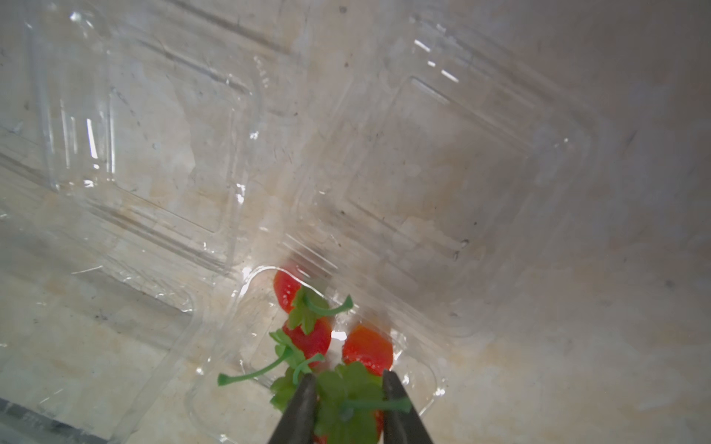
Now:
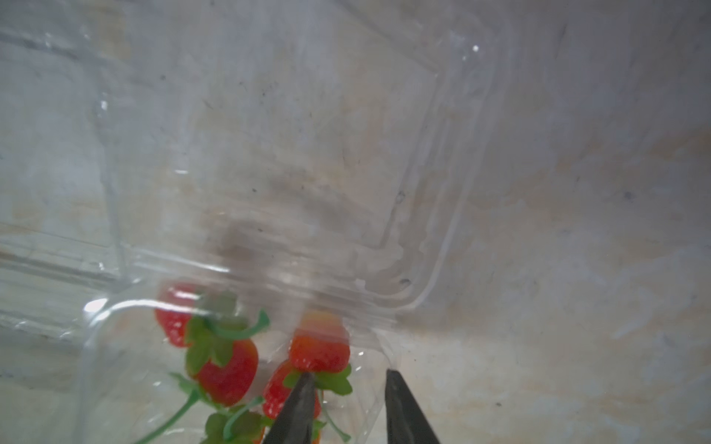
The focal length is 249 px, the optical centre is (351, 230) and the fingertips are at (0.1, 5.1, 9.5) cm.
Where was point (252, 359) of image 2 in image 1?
[327, 337]
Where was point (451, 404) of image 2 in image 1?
[472, 435]
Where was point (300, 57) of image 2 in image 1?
[406, 117]
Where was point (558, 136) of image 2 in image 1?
[616, 222]
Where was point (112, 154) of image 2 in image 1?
[240, 162]
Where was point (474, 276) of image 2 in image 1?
[516, 324]
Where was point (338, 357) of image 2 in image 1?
[383, 359]
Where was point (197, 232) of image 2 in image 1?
[287, 235]
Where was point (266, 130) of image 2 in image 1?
[365, 167]
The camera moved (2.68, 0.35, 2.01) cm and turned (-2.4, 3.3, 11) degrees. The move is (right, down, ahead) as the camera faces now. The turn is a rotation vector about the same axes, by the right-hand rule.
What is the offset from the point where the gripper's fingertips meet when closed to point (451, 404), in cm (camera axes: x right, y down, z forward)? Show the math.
In image 1: (472, 435)
Lens distortion: small, but non-square pixels can throw off triangulation
Depth ~ 12.9 cm
Right of the camera ~ 5.2 cm
Down from the camera ~ 8.4 cm
Offset = (right, down, depth) - fingertips = (5.2, 8.4, 12.9) - (0.1, 5.1, 9.5) = (5.1, 3.3, 3.4) cm
Between the fingers? no
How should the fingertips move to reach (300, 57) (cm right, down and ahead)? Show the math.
In image 1: (406, 117)
Lens distortion: small
Corrected for the turn = (406, 117) rotated by (2.4, -3.3, -11) degrees = (368, 98)
Shift in x = 368 - 300 = 68 px
Pixels from centre = 368 - 351 = 17 px
Depth = (focal length * move right - pixels from centre * move ahead) / shift = (249 * 2.68 - 17 * 2.01) / 68 = (667.32 - 34.17) / 68 = 633.15 / 68 = 9.3 cm
Right of the camera ~ -1.9 cm
Down from the camera ~ -6.0 cm
Offset = (right, down, depth) - fingertips = (-1.9, -6.0, 9.3) - (0.1, 5.1, 9.5) = (-2.0, -11.1, -0.2) cm
Between the fingers? no
